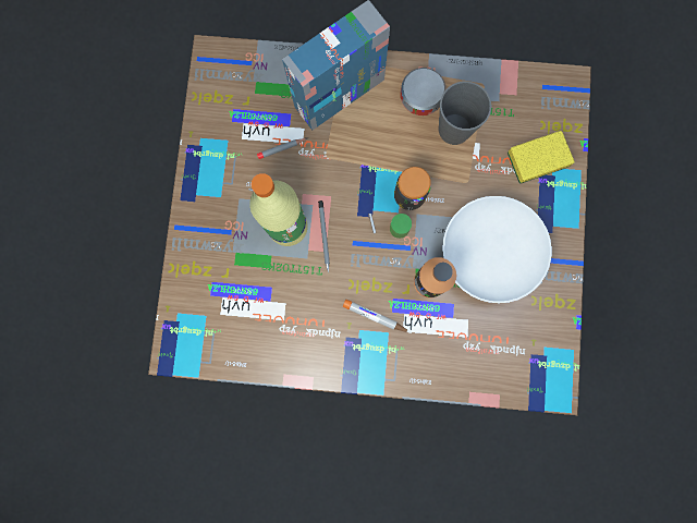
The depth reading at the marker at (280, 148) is 110 centimeters.
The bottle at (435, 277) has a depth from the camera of 91 centimeters.
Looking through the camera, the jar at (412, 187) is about 100 centimeters away.
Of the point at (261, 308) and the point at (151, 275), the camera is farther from the point at (151, 275).
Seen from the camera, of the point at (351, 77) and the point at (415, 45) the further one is the point at (415, 45).
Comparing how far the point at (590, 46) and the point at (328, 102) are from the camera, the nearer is the point at (328, 102).
